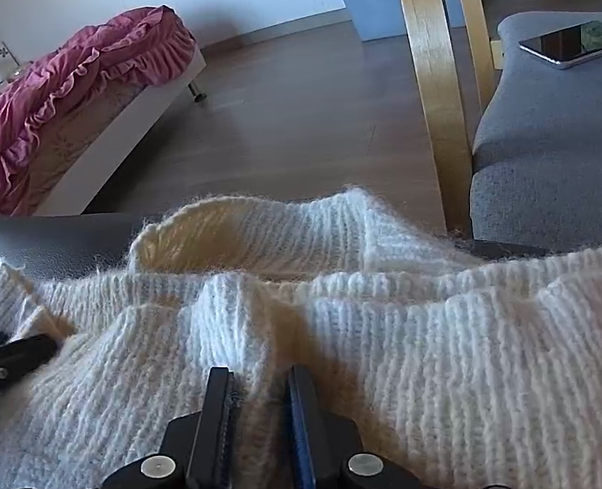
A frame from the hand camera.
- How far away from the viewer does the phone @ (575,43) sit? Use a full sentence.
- The image puts the phone @ (575,43) at a depth of 39.8 cm.
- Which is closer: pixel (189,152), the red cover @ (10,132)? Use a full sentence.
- Measured from the camera, the closer of pixel (189,152) and the red cover @ (10,132) is the red cover @ (10,132).
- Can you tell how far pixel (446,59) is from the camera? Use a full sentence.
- Pixel (446,59) lies at roughly 29.7 cm from the camera.
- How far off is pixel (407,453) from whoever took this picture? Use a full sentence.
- The depth of pixel (407,453) is 9.7 cm.
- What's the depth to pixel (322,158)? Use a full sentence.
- In this image, the depth of pixel (322,158) is roughly 126.3 cm.
